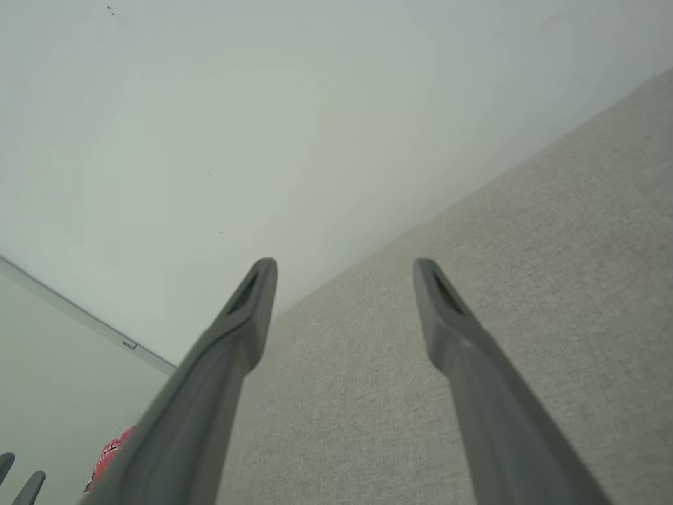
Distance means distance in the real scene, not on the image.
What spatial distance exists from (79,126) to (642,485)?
861mm

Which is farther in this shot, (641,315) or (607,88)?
(607,88)

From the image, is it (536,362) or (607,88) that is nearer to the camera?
(536,362)

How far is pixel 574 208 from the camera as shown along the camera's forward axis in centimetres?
26.6

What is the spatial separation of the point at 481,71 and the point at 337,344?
0.427 m

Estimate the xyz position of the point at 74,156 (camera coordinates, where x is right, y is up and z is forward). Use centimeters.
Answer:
(-52.6, 19.4, 67.3)

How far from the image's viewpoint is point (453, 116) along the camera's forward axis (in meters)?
0.517

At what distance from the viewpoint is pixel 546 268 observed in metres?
0.244

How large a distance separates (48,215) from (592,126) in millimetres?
1031

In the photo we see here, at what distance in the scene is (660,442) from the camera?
0.142m

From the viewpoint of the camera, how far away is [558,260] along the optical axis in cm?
24.3

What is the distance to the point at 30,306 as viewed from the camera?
87.7 centimetres

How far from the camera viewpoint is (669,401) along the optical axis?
0.487 feet

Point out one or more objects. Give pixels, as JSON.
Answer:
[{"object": "garment", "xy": [112, 452]}]

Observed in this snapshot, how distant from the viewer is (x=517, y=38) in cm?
44.8

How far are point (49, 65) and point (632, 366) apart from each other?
85.9 centimetres

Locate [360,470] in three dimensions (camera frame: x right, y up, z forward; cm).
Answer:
(1.7, -15.5, 24.2)

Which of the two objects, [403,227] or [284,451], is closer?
[284,451]
